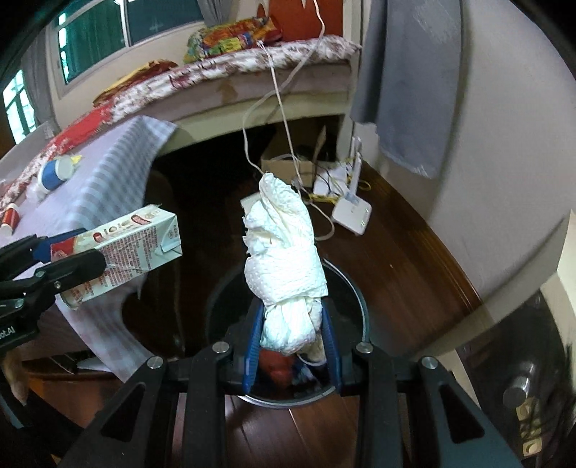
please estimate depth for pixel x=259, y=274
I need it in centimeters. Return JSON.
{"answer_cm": 11}
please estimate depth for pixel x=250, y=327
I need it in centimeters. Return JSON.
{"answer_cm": 9}
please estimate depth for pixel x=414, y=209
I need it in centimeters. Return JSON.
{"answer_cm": 64}
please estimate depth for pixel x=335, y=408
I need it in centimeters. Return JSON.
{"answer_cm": 40}
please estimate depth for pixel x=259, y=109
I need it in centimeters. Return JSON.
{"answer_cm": 60}
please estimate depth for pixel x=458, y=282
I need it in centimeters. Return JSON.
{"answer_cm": 51}
